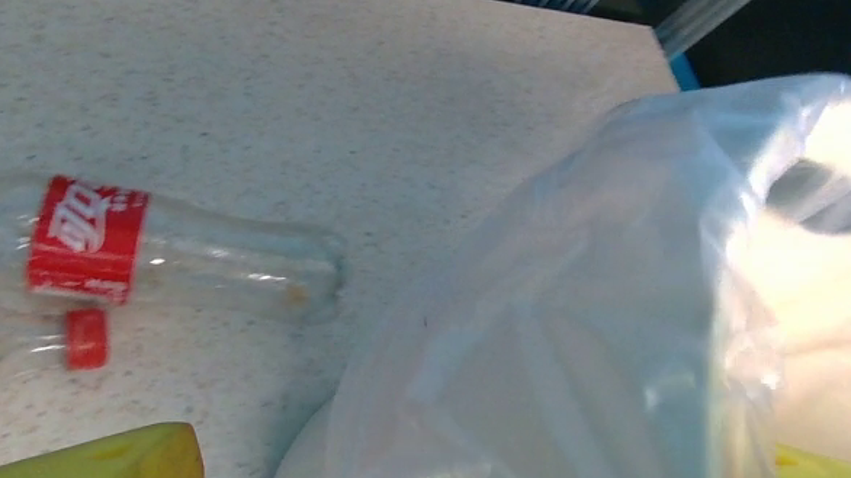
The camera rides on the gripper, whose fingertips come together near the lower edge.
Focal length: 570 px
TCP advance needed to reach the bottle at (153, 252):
0.19 m
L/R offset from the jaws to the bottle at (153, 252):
0.15 m to the left
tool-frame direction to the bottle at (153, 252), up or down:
down
